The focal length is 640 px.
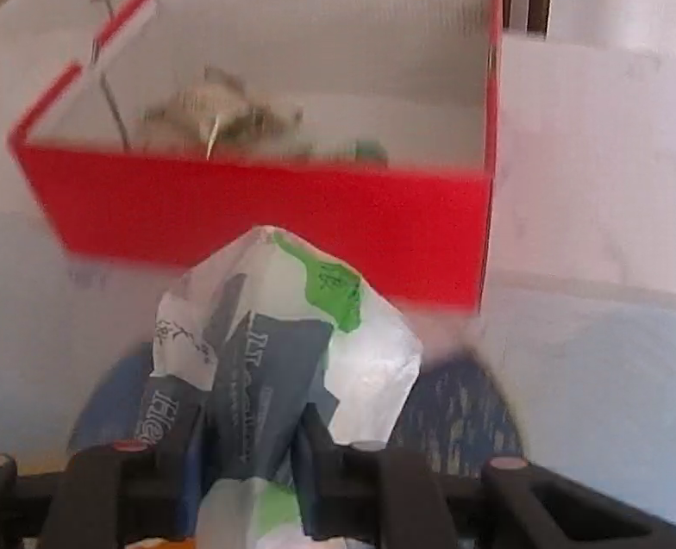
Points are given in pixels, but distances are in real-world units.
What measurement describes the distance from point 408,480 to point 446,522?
1.3 centimetres

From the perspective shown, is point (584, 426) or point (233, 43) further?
point (233, 43)

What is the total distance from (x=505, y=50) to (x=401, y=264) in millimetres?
304

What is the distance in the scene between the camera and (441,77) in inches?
18.95

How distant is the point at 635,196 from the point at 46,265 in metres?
0.422

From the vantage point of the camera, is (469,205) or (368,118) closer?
(469,205)

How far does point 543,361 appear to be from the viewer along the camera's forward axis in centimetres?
34.5

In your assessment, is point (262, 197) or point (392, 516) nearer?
point (392, 516)

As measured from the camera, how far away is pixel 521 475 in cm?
9.1

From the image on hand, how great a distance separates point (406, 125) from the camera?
1.587 feet

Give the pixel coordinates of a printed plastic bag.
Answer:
(292, 333)

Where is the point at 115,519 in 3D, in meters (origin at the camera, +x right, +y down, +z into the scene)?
(-0.027, 0.031, 0.072)

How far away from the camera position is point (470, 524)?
0.091 metres

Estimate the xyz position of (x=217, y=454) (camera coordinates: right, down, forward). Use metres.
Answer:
(-0.024, 0.036, 0.124)

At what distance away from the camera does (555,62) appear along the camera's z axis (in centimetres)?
52.9

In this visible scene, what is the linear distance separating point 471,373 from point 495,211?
12.7 cm

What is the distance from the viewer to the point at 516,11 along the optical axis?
1138 millimetres

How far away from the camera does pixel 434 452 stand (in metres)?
0.316
